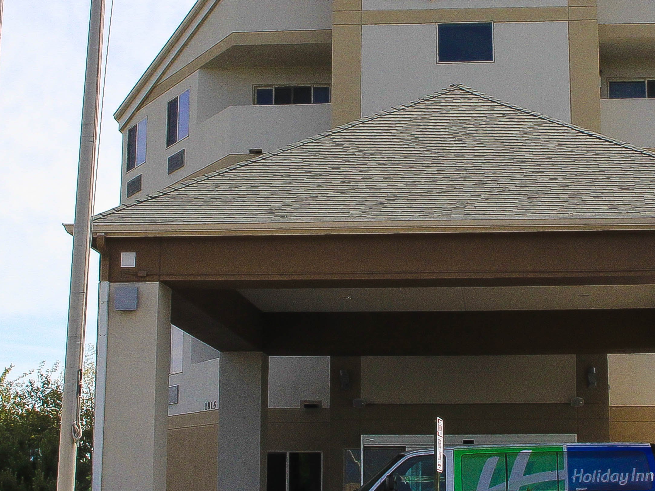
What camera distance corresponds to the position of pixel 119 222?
58.4ft

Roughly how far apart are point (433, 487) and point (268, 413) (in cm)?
1087

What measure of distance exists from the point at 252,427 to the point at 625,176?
1000cm

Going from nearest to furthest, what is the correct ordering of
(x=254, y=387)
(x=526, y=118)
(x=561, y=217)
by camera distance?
1. (x=561, y=217)
2. (x=526, y=118)
3. (x=254, y=387)

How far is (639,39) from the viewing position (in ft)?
93.1

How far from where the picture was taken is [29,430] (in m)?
19.5

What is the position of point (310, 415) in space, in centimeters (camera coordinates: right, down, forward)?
(-36, 366, 2691)

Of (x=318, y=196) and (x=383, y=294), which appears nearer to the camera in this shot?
(x=318, y=196)

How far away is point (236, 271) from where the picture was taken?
58.9 feet

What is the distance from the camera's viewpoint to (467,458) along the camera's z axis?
18230 millimetres

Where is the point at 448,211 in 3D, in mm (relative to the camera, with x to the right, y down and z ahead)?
(1737, -483, 17653)

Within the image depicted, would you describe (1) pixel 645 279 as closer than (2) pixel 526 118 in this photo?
Yes

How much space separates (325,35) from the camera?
29345mm

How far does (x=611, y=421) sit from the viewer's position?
26171 mm

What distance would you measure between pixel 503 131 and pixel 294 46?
10.5 meters

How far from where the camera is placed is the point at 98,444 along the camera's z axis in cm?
1736

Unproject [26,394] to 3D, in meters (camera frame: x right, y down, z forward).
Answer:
(-8.76, 4.33, 37.04)

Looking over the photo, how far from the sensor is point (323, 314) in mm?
24918

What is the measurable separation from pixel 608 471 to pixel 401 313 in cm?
778

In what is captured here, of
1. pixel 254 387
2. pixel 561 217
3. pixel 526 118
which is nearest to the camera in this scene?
pixel 561 217

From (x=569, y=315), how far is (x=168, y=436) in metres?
11.1

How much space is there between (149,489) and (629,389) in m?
13.0

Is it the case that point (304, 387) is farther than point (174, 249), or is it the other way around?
point (304, 387)
